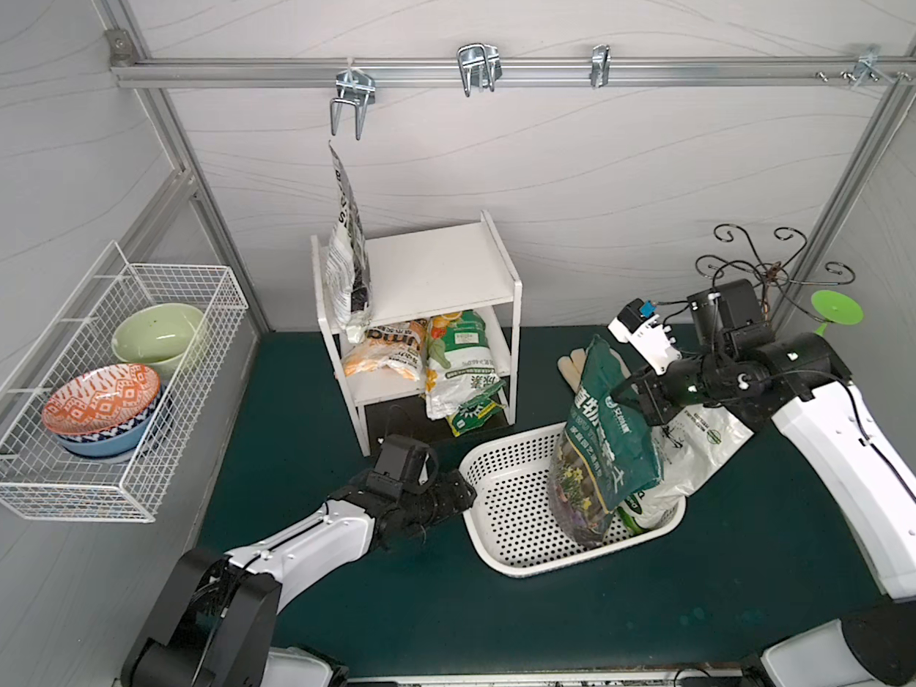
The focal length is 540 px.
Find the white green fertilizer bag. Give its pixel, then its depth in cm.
(689, 445), 82.2 cm
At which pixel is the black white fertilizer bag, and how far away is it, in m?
(349, 291), 0.689 m
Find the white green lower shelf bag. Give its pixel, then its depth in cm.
(461, 367), 89.3 cm
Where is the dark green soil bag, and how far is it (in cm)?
(607, 453), 72.8 cm
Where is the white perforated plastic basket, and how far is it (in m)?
(504, 489), 0.973 m
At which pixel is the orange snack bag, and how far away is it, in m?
(401, 348), 0.861 m
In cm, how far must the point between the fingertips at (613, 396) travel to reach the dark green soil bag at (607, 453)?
7.9
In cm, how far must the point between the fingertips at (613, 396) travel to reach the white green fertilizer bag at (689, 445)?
17.5
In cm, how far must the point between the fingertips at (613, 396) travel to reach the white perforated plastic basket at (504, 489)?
32.8
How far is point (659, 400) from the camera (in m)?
0.641
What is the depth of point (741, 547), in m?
0.910
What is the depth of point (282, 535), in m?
0.535
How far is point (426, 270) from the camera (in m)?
0.867
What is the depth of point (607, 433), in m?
0.738
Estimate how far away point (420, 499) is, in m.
0.778
